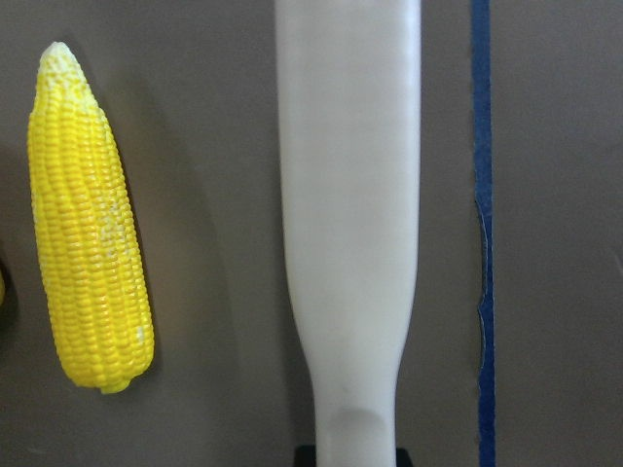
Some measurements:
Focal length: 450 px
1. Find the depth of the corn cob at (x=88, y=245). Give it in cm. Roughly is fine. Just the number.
23
